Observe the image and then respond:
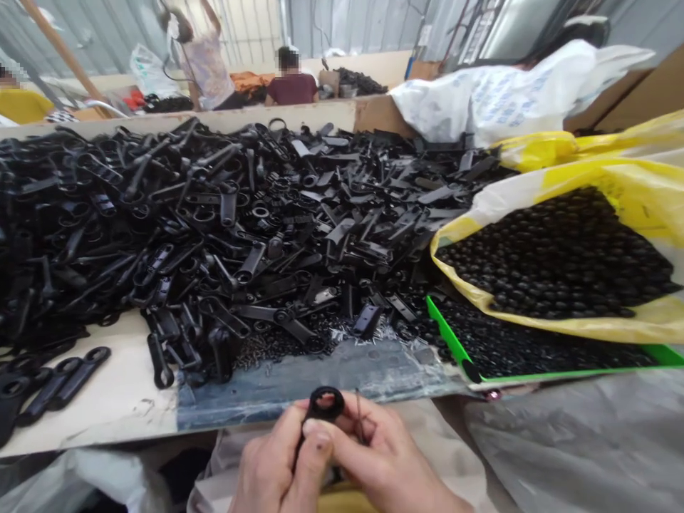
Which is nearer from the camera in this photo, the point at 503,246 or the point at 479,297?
the point at 479,297

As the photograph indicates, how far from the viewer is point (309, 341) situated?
1.070 feet

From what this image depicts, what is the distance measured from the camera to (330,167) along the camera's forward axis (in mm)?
442

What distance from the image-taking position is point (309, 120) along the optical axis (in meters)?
0.464

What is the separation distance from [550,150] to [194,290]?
2.250 feet

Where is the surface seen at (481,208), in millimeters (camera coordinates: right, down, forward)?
(187, -89, 355)

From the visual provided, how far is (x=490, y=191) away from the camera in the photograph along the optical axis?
356 millimetres

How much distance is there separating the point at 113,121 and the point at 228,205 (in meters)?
0.333

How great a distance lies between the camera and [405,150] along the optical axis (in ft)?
1.792

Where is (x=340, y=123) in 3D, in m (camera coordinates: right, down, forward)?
(-0.008, -0.377, 0.487)

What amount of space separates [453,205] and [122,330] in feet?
2.009

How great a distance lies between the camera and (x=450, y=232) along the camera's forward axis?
38.0 centimetres

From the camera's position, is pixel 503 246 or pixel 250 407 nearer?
pixel 250 407

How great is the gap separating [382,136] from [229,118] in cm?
33.3

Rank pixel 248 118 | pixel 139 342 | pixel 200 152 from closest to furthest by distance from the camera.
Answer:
1. pixel 139 342
2. pixel 200 152
3. pixel 248 118

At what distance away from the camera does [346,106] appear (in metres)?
0.462

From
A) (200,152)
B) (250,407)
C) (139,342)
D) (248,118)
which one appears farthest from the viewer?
(248,118)

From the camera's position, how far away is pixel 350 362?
32.1 cm

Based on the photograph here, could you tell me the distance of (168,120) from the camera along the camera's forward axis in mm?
375

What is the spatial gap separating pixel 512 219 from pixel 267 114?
51.9 cm

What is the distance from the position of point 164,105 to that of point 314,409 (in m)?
2.735

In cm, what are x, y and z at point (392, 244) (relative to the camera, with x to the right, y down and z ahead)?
(7.0, -2.3, 35.5)

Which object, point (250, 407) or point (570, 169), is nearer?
point (250, 407)
